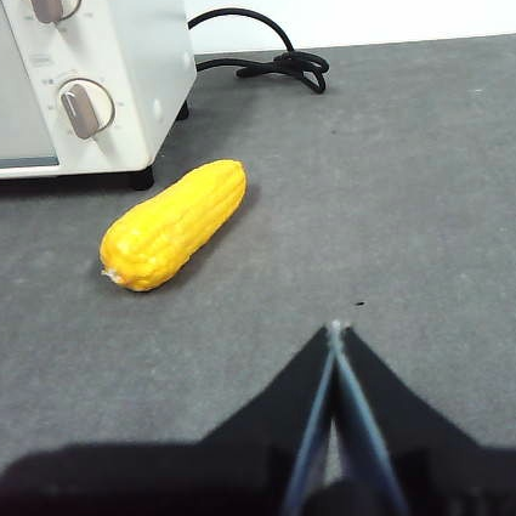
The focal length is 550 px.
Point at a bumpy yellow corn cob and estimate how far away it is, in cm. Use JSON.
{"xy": [174, 222], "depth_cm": 32.8}
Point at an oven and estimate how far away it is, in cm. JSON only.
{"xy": [63, 52], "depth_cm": 35.0}
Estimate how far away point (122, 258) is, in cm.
30.7
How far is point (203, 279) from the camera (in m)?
0.337
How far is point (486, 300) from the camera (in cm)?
31.4
